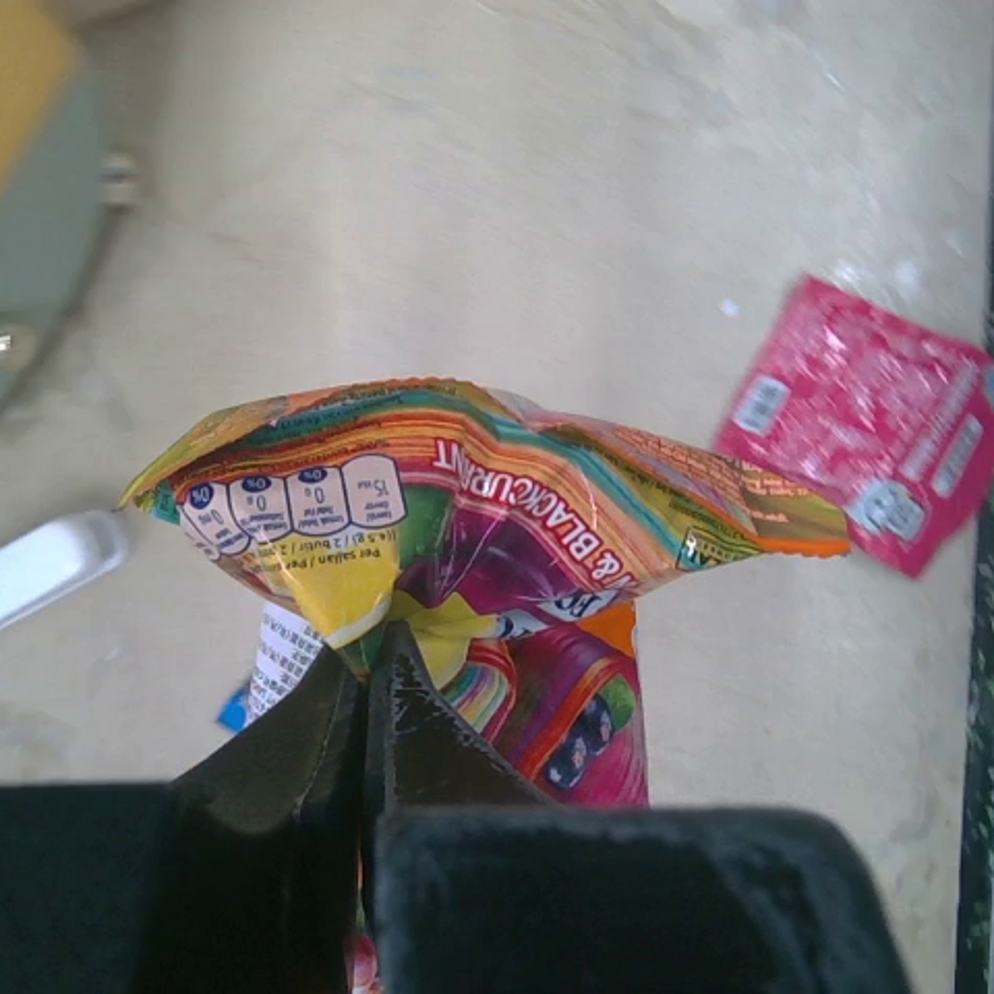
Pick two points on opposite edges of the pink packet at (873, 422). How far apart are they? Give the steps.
Real span ≈ 10.1 cm
Endpoints: (758, 359), (987, 485)
Span in the image = √((987 − 758)² + (485 − 359)²) = 261 px
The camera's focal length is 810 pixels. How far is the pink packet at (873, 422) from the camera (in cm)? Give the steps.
Distance from the camera = focal length × real span / span in the image = 810 × 10.1 / 261 = 31.3 cm
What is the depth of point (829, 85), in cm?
31.9
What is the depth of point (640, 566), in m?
0.143
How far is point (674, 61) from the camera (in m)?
0.328
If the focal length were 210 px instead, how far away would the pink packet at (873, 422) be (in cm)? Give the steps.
Distance from the camera = focal length × real span / span in the image = 210 × 10.1 / 261 = 8.1 cm
